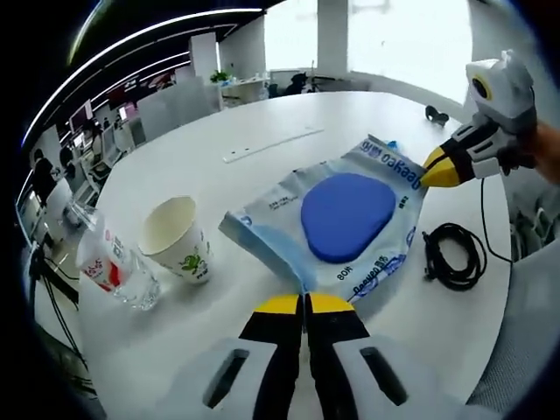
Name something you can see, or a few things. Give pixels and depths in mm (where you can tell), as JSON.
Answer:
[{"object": "white table", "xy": [262, 114], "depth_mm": 639}, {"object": "paper cup", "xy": [177, 238]}, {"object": "black cable", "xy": [453, 256]}, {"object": "water bottle", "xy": [109, 262]}, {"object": "large clear packet", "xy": [337, 223]}]

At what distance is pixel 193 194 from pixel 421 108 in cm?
152.3

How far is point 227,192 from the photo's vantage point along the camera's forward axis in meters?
0.296

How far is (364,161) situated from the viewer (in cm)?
20.1

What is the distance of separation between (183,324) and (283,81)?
288.6 cm

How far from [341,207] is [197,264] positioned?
0.151m

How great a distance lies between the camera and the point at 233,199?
0.284 metres

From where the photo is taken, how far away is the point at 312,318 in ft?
0.257

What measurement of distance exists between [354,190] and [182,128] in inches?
32.97

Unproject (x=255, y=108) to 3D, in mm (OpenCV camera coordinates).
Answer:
(-193, -478, 716)

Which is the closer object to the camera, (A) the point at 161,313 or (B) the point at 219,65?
(A) the point at 161,313

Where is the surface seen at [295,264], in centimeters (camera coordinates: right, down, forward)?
(-0.2, 3.6, 13.3)

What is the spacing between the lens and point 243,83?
2.426m

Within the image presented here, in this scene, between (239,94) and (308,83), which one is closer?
(308,83)

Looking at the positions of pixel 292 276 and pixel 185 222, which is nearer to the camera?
pixel 292 276

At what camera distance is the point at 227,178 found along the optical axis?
324mm

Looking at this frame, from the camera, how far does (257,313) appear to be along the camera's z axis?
3.27 inches

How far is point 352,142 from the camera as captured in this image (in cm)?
42.6
